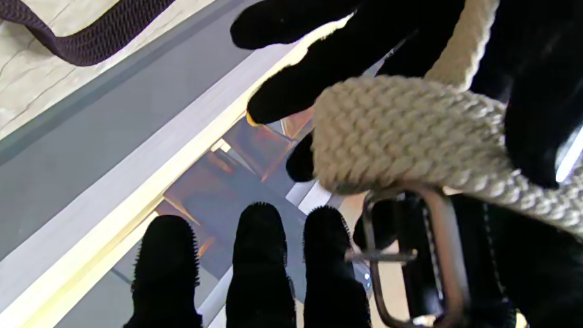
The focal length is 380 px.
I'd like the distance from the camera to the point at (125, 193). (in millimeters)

Looks like 398 millimeters.

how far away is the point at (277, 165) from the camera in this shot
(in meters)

Estimated at 0.47 meters.

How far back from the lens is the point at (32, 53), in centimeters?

That's 32 centimeters.

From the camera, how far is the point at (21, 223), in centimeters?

Maybe 36 centimeters.

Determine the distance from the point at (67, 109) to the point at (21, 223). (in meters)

About 0.12 meters apart.

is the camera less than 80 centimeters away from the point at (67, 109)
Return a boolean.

True

